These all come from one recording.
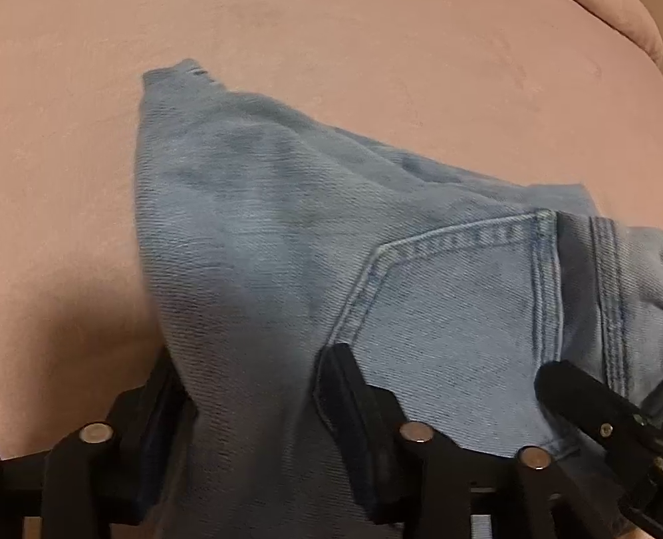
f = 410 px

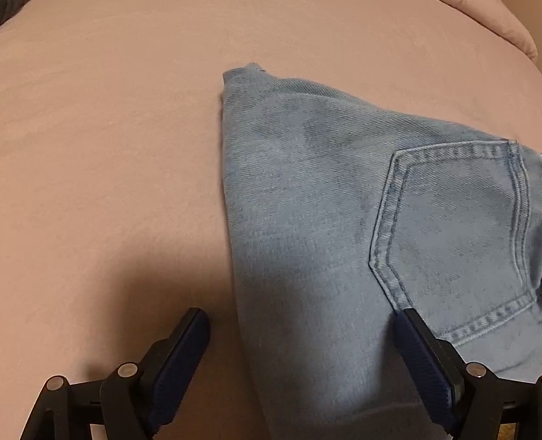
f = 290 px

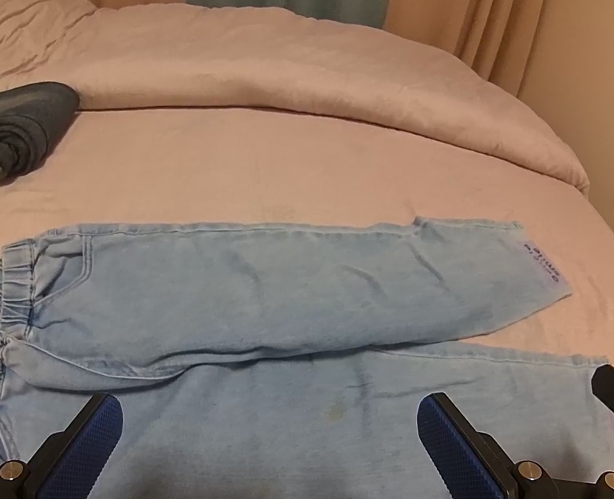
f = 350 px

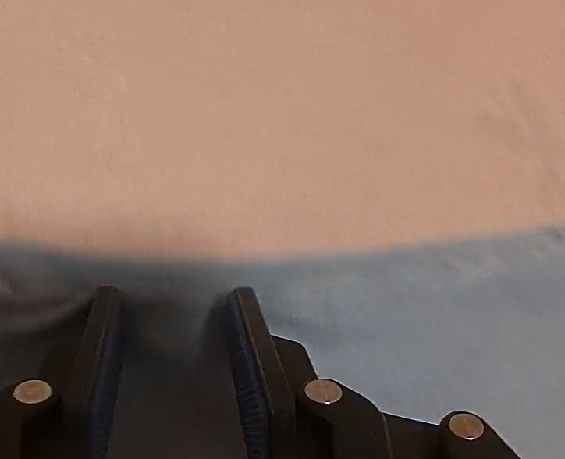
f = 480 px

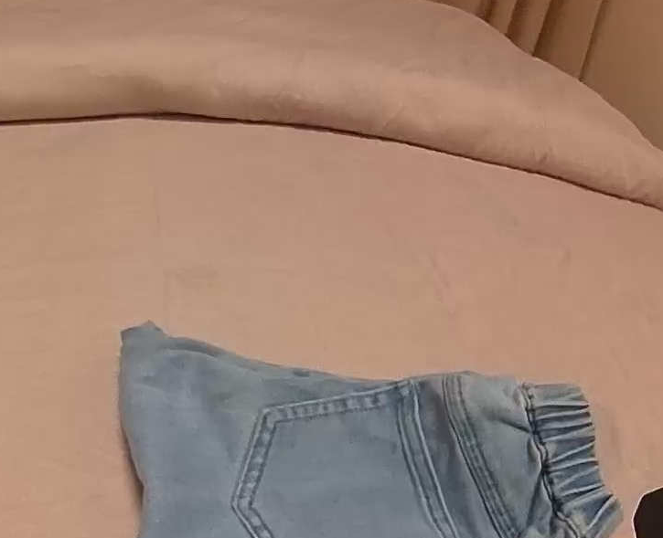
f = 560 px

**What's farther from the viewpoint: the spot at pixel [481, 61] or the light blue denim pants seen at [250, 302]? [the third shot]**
the spot at pixel [481, 61]

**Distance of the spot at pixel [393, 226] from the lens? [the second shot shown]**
12 cm

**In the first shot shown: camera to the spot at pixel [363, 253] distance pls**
15 cm

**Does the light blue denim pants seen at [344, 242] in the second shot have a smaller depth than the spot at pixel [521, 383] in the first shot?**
yes

